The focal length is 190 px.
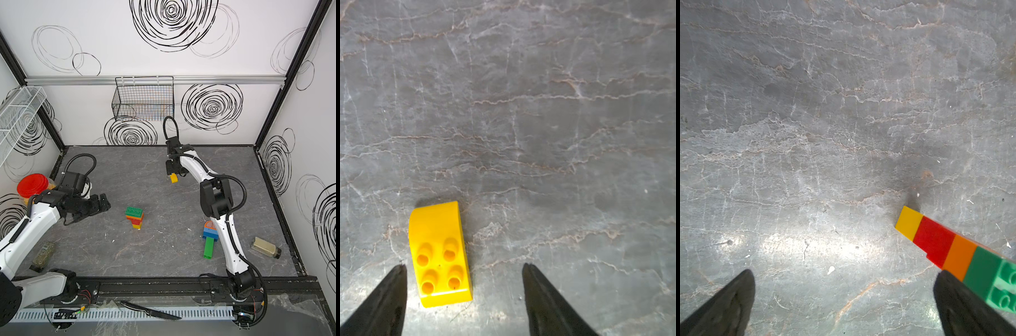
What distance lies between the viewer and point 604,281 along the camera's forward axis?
0.500 feet

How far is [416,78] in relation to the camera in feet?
0.376

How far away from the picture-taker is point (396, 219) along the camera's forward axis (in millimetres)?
118

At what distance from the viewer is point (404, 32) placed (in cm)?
11.1

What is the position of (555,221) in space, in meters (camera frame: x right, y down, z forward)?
(0.031, 0.035, 0.142)

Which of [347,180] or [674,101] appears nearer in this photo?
[347,180]

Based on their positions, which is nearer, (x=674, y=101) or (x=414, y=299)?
(x=414, y=299)

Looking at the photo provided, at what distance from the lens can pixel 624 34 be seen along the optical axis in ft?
0.466

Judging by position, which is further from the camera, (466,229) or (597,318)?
(597,318)

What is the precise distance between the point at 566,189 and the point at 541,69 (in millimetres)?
76

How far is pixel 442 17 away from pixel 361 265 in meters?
0.168

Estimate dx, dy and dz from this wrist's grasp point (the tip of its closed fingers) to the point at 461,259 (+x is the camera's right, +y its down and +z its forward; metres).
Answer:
(-0.007, 0.001, 0.017)

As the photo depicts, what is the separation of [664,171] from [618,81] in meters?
0.065

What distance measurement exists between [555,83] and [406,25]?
104mm

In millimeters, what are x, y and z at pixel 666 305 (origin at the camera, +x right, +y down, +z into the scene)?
(109, 91, 163)

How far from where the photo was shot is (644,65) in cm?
14.6

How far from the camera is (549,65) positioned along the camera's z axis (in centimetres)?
13.3

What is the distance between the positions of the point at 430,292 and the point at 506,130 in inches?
4.19

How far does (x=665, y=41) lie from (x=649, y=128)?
5.3 centimetres

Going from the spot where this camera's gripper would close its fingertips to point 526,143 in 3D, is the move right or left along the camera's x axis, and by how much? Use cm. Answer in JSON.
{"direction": "right", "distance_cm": 3.2}

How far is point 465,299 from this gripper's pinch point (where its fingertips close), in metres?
0.035

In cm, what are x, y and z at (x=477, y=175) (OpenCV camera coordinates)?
(-2.2, 0.5, 12.8)

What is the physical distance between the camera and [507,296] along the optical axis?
0.454 feet

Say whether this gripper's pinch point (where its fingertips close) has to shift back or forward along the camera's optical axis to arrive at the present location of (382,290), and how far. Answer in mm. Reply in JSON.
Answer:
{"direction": "back", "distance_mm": 29}

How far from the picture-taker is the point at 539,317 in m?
0.084
